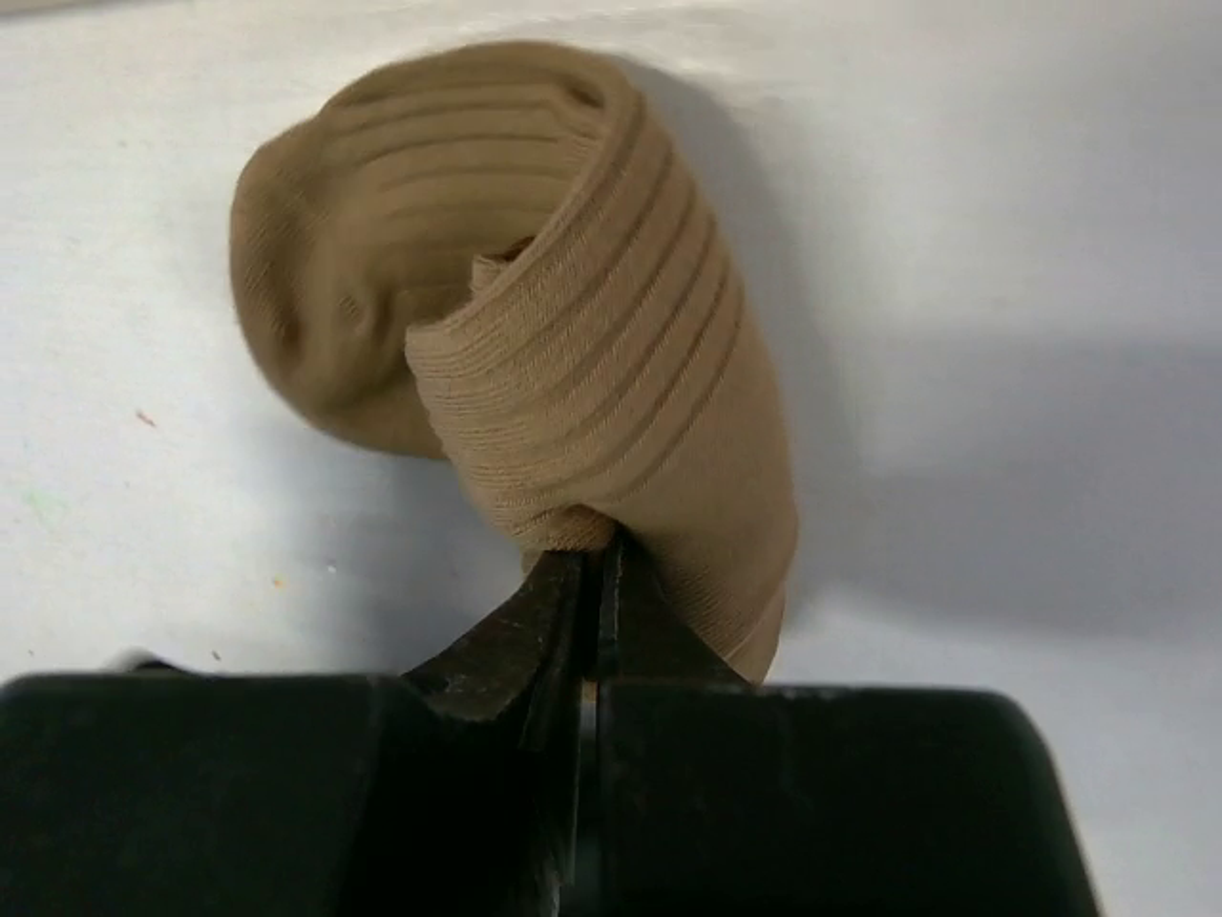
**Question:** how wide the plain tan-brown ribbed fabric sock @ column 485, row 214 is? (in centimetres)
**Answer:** Close to 6.2 cm.

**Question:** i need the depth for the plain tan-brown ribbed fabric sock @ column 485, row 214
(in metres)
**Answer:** Maybe 0.126 m.

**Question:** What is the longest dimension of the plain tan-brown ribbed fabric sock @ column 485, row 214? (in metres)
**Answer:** Roughly 0.101 m.

